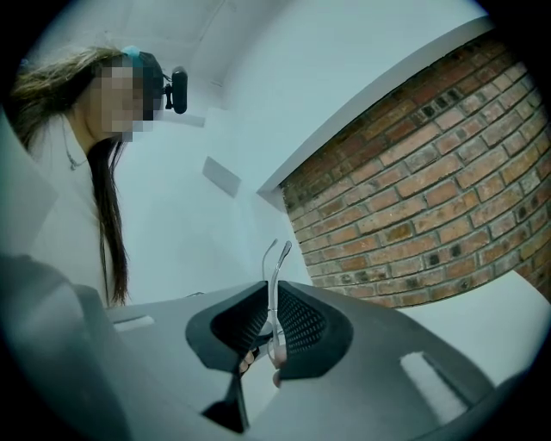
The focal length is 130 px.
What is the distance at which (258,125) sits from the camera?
0.57 m

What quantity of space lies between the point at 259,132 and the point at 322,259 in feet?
2.22

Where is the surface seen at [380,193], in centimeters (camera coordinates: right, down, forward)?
(34.9, -8.4, 36.7)

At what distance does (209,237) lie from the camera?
50.9 cm

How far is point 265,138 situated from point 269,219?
38.5cm

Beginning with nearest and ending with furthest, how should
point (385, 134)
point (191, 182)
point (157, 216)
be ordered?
point (385, 134)
point (157, 216)
point (191, 182)

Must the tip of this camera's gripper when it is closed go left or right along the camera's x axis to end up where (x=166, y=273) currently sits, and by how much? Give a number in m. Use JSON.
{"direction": "left", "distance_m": 0.393}

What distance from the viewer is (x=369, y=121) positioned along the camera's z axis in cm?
35.3

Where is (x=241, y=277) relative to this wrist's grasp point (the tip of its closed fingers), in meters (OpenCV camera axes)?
(-0.138, 0.193, 0.394)

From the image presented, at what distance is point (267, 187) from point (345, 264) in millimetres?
495

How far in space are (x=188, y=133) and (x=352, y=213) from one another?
40.15 inches

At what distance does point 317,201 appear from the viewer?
56.0 cm

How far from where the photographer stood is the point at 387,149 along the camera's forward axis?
32.9 cm

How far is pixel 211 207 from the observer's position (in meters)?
0.56

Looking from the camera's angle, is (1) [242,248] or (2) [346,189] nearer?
(2) [346,189]

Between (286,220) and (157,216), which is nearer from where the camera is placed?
(157,216)

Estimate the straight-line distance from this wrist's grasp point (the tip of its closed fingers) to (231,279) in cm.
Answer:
45.6

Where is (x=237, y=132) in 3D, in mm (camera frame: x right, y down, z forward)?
(-254, -555, 730)

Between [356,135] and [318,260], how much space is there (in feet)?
1.79

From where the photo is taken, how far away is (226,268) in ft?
1.61

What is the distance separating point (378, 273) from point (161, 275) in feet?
2.54

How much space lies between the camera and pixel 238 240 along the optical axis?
0.56 metres

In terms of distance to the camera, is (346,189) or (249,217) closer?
(346,189)

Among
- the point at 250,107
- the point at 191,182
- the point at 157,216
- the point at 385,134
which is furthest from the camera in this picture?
the point at 250,107

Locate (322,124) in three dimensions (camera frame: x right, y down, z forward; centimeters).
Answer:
(14.7, -30.1, 35.1)

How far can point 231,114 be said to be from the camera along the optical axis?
0.81 metres

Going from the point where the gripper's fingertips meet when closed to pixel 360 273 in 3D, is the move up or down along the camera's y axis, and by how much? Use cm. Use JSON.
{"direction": "down", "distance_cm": 15.5}
